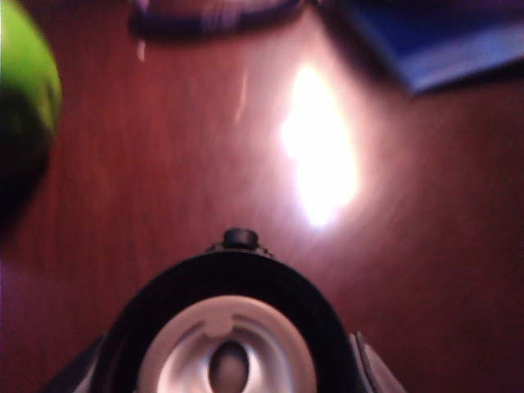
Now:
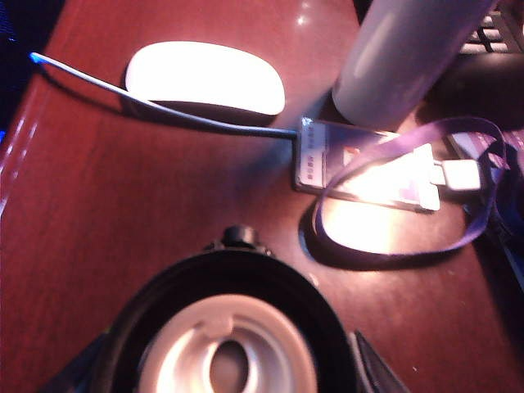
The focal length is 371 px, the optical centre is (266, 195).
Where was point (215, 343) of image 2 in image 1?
moved
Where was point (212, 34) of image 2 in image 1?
out of view
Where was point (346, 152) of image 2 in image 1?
out of view
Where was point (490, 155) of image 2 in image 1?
out of view
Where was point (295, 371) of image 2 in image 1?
moved
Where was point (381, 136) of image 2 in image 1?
out of view
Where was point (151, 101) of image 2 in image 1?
out of view
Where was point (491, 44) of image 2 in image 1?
out of view
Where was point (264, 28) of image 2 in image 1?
out of view
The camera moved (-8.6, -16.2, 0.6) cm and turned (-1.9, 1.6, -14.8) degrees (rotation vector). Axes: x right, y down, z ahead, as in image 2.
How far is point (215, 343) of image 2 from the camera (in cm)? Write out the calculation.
Match in image 1: it moved, so can't triangulate
Estimated depth ≈ 8.9 cm
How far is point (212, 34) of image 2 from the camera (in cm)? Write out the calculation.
Match in image 1: out of view, so can't triangulate
Estimated depth ≈ 31.2 cm
